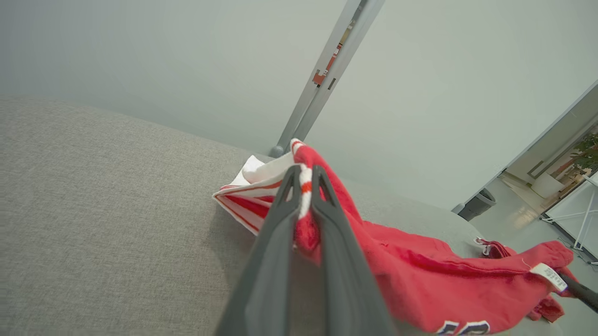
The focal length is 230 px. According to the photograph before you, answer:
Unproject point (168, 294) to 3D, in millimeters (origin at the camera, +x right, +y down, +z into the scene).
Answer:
(-110, 114, 187)

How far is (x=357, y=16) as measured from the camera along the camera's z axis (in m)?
0.565

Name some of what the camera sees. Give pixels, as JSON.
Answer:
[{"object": "red cloth", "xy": [420, 271]}]

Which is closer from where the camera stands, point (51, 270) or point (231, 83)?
point (51, 270)

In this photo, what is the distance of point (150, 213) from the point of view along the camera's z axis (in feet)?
0.767

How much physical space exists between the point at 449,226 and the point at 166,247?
599mm

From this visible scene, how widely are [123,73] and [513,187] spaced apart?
4879 mm

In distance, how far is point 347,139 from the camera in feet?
2.528

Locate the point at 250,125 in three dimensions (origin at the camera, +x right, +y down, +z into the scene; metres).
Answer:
(-0.144, -0.105, 0.674)

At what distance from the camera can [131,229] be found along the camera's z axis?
21.3 cm

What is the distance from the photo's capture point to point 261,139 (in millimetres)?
710

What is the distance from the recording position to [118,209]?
0.223m

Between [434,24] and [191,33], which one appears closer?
[191,33]

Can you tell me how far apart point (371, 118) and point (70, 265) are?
737mm

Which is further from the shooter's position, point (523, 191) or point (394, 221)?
point (523, 191)

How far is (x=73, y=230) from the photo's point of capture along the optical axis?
0.624 feet

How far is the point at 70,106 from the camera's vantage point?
0.320 meters

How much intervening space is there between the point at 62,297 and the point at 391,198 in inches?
20.99
